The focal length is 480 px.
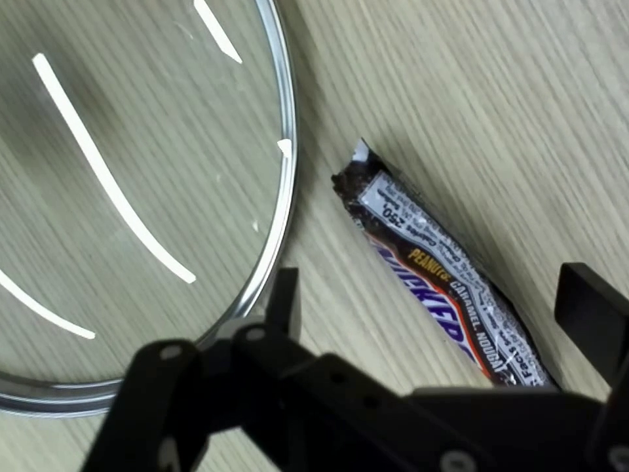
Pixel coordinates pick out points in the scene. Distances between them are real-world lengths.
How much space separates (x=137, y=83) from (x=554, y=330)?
206 mm

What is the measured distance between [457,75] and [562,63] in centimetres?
3.8

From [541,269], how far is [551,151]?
0.047 metres

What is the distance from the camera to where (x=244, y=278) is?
0.220 m

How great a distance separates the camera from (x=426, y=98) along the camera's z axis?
18.7 cm

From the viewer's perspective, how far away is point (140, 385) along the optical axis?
0.099 meters

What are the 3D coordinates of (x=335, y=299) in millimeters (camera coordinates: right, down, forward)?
(10, 28, 213)

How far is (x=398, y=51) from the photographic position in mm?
186

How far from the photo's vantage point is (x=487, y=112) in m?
0.183

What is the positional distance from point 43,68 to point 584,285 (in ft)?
0.764

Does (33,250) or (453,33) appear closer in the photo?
(453,33)

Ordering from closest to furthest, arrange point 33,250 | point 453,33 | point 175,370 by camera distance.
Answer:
point 175,370, point 453,33, point 33,250

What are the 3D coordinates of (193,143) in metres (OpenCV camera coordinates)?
(-0.052, -0.040, 0.212)

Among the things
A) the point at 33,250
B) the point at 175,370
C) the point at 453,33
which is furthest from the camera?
the point at 33,250

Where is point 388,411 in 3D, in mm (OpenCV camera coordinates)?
(13, 30, 82)

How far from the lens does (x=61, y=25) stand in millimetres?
213

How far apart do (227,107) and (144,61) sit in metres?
0.041

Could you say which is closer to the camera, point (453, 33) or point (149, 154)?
point (453, 33)

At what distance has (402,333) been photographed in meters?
0.209

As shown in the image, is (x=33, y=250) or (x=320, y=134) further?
(x=33, y=250)

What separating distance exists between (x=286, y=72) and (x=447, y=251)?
0.095 meters

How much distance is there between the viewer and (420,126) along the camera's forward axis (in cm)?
19.0

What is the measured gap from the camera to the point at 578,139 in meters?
0.178
